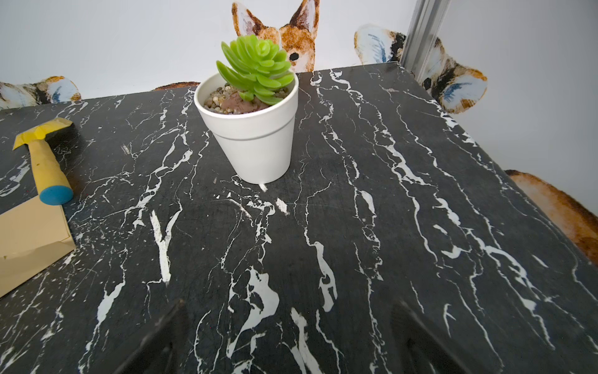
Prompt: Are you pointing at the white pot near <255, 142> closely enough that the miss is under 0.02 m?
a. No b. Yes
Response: a.

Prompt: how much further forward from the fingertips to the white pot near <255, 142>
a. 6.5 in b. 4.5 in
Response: b.

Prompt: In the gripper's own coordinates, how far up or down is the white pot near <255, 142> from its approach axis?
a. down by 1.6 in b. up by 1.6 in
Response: b.

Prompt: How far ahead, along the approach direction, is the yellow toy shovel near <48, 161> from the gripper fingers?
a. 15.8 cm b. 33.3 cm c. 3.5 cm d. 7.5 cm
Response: a.

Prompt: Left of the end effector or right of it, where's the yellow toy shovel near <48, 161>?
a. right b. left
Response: b.

